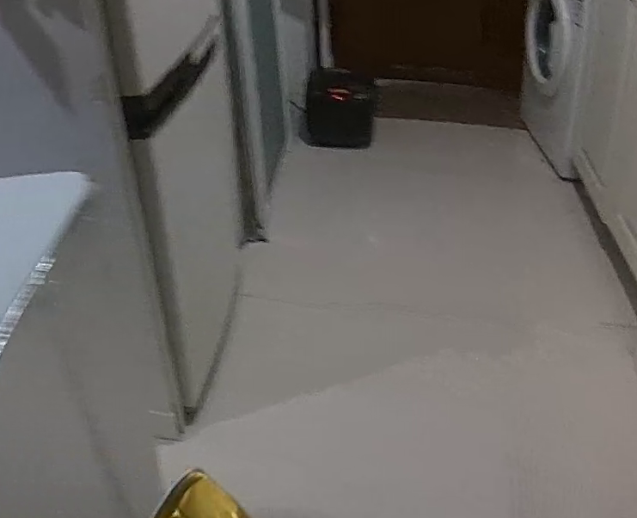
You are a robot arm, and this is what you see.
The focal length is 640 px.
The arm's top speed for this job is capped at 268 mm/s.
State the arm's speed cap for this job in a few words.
268 mm/s
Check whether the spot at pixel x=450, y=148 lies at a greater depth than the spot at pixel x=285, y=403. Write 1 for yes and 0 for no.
1
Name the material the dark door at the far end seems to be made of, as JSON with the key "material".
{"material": "wood"}
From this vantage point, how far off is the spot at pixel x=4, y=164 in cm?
91
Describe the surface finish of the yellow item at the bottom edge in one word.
shiny
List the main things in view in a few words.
fridge, washing machine, black box, door, floor
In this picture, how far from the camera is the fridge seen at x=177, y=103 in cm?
105
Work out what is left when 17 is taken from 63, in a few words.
46 is left
